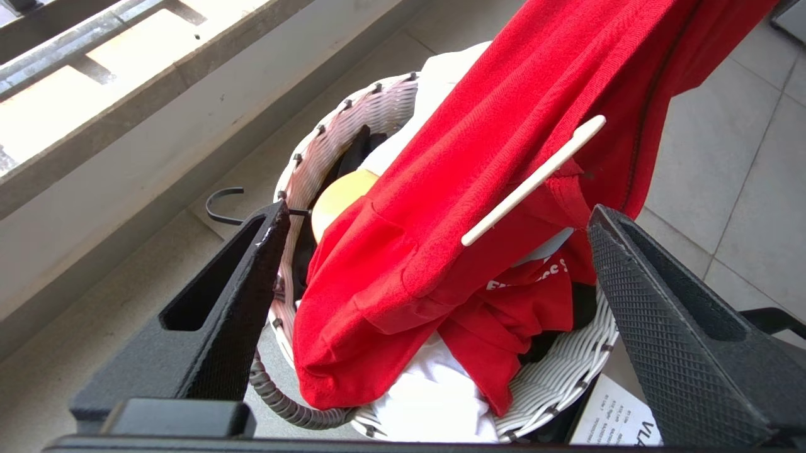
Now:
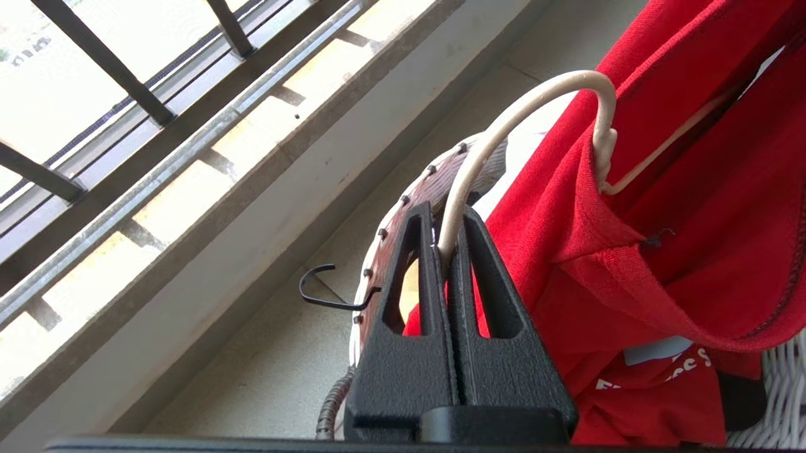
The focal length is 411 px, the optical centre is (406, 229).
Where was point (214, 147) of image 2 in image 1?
[89, 54]
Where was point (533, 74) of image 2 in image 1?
[429, 46]
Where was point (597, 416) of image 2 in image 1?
[486, 311]
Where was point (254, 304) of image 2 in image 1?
[127, 245]
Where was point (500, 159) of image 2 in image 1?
[407, 106]
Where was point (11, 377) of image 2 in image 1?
out of view
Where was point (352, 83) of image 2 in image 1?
[260, 14]
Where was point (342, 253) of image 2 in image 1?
[231, 198]
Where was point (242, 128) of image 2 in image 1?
[127, 38]
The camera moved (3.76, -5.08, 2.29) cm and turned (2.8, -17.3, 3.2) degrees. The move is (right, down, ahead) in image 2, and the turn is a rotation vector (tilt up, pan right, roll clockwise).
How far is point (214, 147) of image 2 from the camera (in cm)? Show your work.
Same point in image 1: (89, 54)
Lens distortion: small
Without the rotation = (89, 54) rotated by (-2.8, 17.3, -3.2) degrees = (250, 114)
Shift in x = 250 - 214 = 36 px
Pixels from centre = 250 - 406 = -156 px
Depth = (focal length · move right - pixels from centre · move ahead) / shift = (411 · 3.76 - (-156) · 2.29) / 36 = (1545.36 - (-357.24)) / 36 = 1902.6 / 36 = 52.8 cm
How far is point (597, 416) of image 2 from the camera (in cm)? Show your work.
Same point in image 1: (486, 311)
Lens distortion: small
Without the rotation = (486, 311) rotated by (-2.8, 17.3, -3.2) degrees = (635, 334)
Shift in y = 334 - 416 = -82 px
Pixels from centre = 334 - 229 = 105 px
Depth = (focal length · move down - pixels from centre · move ahead) / shift = (411 · (-5.08) - 105 · 2.29) / (-82) = (-2087.88 - 240.45) / (-82) = -2328.33 / (-82) = 28.4 cm
